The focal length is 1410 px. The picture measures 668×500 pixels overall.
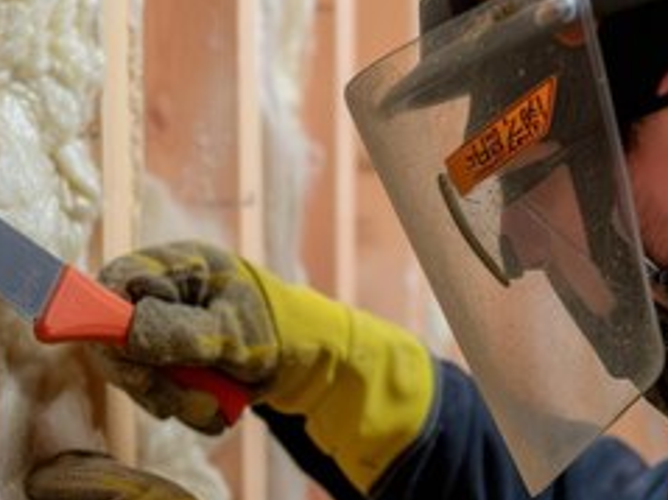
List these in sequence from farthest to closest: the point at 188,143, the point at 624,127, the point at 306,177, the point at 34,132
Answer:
the point at 306,177, the point at 188,143, the point at 34,132, the point at 624,127

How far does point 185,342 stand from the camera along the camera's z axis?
1094mm

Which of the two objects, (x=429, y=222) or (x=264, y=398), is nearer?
(x=429, y=222)

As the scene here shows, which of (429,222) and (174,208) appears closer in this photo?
(429,222)

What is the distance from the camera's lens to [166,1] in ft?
4.61

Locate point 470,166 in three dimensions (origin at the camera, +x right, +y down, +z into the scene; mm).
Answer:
(90, -55, 929)

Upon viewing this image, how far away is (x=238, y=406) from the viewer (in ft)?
3.95

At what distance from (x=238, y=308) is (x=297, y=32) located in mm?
585

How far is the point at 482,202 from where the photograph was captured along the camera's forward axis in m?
0.95

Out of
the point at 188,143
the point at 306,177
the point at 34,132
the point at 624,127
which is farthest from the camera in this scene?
the point at 306,177

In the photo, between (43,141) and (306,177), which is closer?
(43,141)

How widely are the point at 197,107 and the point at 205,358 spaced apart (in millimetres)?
351

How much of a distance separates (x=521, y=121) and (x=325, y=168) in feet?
2.74

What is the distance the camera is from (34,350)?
1085 millimetres

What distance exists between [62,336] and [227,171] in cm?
40

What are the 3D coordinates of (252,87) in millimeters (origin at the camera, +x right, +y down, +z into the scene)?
(-79, -158, 1402)

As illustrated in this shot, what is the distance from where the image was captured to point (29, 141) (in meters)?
1.10

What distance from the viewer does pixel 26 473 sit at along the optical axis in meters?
1.08

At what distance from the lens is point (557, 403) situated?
0.97m

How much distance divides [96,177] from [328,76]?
58 centimetres

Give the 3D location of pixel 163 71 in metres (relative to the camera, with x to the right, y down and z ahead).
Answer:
(-0.17, -0.17, 1.41)

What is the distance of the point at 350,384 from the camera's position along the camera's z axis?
1257mm

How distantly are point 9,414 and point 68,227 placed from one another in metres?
0.17
